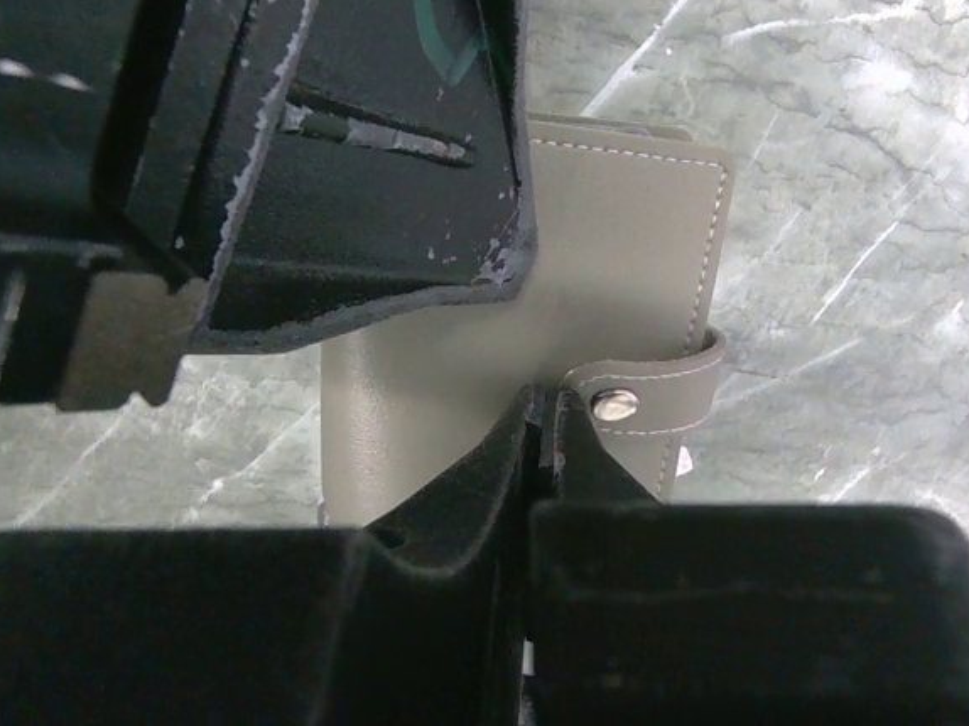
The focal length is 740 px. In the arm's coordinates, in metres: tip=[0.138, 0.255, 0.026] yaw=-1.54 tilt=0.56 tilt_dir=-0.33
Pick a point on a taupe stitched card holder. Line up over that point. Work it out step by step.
Taupe stitched card holder: at (603, 333)
Spot straight below the gripper: (534, 367)
Gap right in the picture ≈ 0.011 m
Gap up in the picture ≈ 0.014 m
Picture right, in the arm's axes = (cos(yaw), sin(yaw)) = (cos(-1.54), sin(-1.54)) = (0.031, -1.000)
Picture up, in the arm's axes = (-sin(yaw), cos(yaw)) = (1.000, 0.031)
Move = gap right × picture right + gap up × picture up = 0.011 × (0.031, -1.000) + 0.014 × (1.000, 0.031) = (0.014, -0.011) m
Target = tip + move = (0.138, 0.255) + (0.014, -0.011) = (0.152, 0.244) m
Distance to move = √(0.014² + (-0.011)²) = 0.018 m
Already lined up (within 0.02 m)? 0.018 < 0.02, so yes
